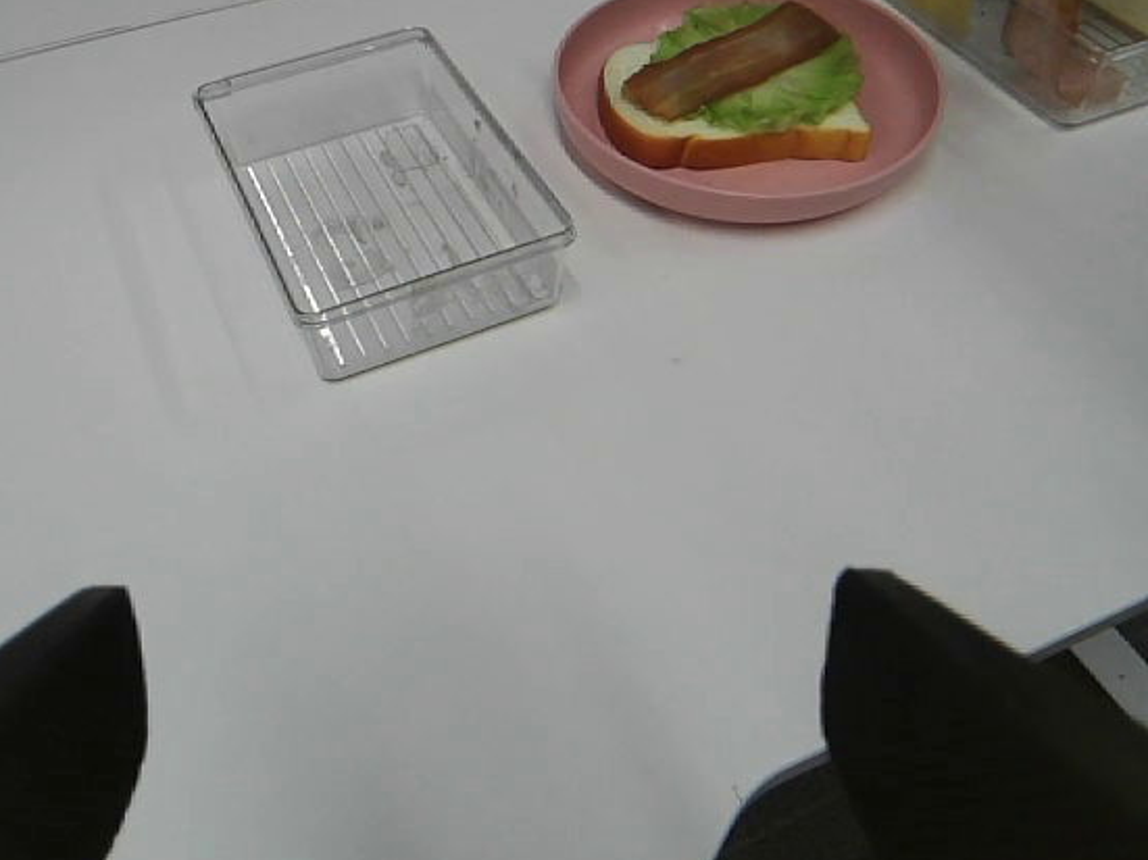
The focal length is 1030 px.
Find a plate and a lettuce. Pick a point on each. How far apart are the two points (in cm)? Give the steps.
Plate: pixel (901, 100), depth ≈ 56.5 cm
Lettuce: pixel (811, 90), depth ≈ 55.4 cm
Offset in the image plane ≈ 5.2 cm
Depth offset = 56.5 - 55.4 = 1.1 cm
Straight-line distance = sqrt(offset in the image plane^2 + depth offset^2) = sqrt(5.2^2 + 1.1^2) = 5.3 cm
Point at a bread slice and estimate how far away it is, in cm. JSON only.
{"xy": [644, 138], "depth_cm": 54.6}
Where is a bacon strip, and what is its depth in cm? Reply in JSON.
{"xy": [742, 59], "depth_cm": 56.1}
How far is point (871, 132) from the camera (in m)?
0.562
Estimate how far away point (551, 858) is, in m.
0.332
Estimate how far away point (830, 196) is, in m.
0.507
